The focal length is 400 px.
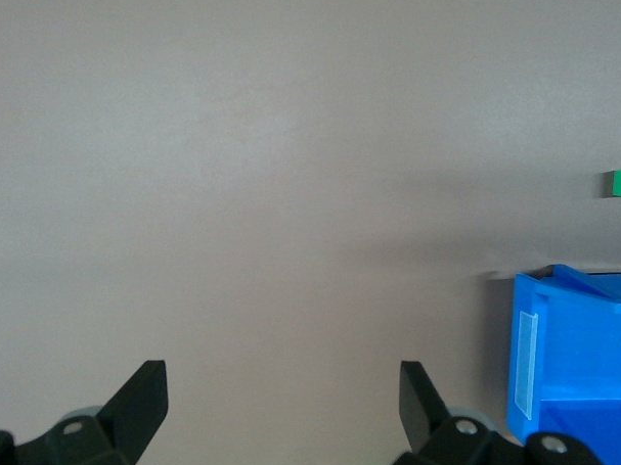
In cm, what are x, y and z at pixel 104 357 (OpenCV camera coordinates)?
(-34.3, 20.8, 65.2)

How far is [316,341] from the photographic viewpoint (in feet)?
2.039

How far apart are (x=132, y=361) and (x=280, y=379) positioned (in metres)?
0.249

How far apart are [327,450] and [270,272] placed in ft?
1.051

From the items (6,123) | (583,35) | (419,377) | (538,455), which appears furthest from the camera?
(6,123)

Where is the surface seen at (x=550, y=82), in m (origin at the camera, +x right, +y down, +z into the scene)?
(0.324, -0.203, 0.534)

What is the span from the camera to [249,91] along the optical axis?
562 millimetres

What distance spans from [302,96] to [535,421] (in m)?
0.560

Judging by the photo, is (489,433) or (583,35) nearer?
(489,433)

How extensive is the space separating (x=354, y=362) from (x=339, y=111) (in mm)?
382

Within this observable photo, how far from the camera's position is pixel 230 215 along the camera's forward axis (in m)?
0.596

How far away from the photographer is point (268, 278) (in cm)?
60.9

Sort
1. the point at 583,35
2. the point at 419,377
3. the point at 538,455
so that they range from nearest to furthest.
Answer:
the point at 538,455 → the point at 419,377 → the point at 583,35

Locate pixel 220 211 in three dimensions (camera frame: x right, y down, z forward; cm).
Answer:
(-13.5, -3.2, 59.5)

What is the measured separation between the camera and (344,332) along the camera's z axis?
0.616 metres

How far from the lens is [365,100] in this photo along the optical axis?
554 mm

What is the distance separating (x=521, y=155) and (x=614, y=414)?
409 millimetres

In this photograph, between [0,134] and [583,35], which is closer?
[583,35]

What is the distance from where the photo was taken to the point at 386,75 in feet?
1.791

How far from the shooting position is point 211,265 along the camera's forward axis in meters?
0.611

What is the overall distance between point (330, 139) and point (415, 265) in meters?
0.223

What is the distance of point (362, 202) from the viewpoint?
0.579 metres
